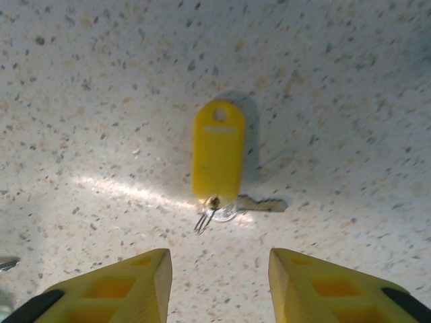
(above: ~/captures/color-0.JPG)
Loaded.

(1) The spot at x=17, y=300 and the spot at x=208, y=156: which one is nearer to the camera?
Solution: spot at x=208, y=156
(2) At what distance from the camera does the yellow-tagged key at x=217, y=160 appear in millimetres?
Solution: 116
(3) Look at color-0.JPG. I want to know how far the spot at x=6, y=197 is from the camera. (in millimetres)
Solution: 129
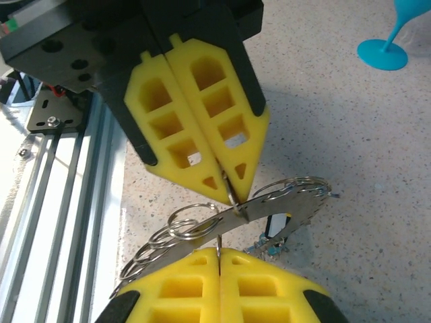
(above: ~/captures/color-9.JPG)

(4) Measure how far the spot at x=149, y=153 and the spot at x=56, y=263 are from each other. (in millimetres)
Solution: 223
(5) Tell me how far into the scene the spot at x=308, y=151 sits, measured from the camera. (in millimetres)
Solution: 313
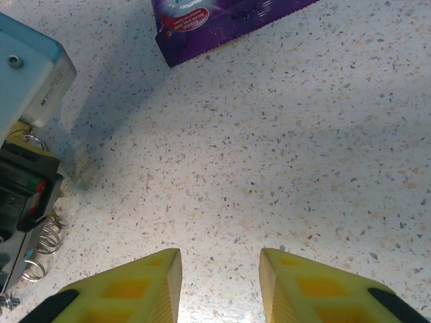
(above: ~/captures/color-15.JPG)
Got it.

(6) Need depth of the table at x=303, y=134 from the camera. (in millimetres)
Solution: 168
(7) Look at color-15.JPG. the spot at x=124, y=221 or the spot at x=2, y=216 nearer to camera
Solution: spot at x=2, y=216
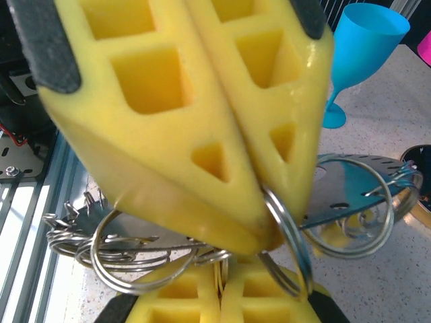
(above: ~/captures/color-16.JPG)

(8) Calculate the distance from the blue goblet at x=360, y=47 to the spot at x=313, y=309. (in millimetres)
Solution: 362
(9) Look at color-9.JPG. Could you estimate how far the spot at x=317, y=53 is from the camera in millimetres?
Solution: 411
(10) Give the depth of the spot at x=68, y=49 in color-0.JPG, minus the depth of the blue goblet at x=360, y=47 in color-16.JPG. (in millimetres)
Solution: -220
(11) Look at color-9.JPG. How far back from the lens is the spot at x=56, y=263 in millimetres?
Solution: 250
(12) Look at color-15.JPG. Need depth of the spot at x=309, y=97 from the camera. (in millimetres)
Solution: 170
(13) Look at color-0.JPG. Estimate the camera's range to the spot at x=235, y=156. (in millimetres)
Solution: 115
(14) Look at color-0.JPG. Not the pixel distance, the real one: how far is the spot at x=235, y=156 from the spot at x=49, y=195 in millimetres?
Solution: 93
